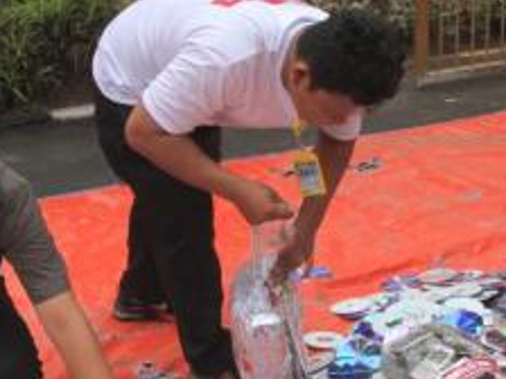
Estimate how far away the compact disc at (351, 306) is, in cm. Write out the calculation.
Endpoints: (331, 312), (377, 303)
Actual span ~ 15.4 cm
Span in pixels = sqrt((377 - 331)**2 + (312 - 303)**2) = 47 px
Focal length ~ 1090 px
Depth = focal length * actual span / span in pixels = 1090 * 15.4 / 47 = 357.1 cm
